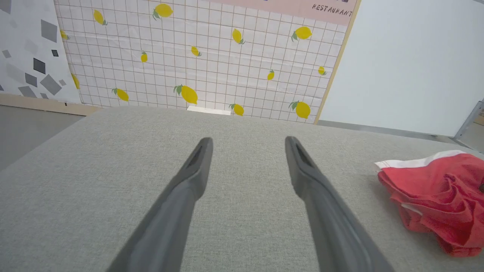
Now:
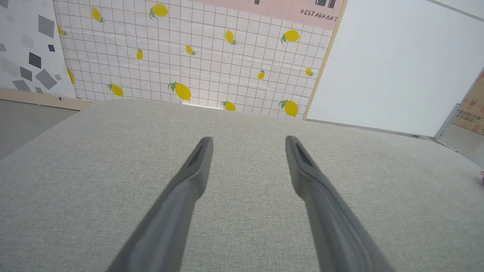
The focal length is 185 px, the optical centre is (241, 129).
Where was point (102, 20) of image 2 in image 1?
[105, 23]
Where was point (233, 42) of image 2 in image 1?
[241, 41]
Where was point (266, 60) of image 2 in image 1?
[275, 59]
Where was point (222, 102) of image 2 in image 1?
[230, 105]
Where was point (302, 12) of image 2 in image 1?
[314, 7]
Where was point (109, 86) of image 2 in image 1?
[113, 90]
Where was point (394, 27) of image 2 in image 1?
[413, 20]
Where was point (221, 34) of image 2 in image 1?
[227, 33]
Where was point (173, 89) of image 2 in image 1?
[179, 92]
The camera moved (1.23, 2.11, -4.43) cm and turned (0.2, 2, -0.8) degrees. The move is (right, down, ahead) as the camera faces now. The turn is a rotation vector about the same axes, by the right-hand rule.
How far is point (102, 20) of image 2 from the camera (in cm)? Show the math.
In image 1: (105, 23)
Lens distortion: small
Without the rotation = (105, 23) rotated by (-0.2, -2, 0.8) degrees = (97, 19)
Parallax in x = 97 - 102 = -5 px, too small to triangulate
Depth by eye ~ 79.9 cm
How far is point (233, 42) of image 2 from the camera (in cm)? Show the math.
In image 1: (241, 41)
Lens distortion: small
Without the rotation = (241, 41) rotated by (-0.2, -2, 0.8) degrees = (236, 42)
Parallax in x = 236 - 233 = 3 px, too small to triangulate
Depth by eye ~ 86.2 cm
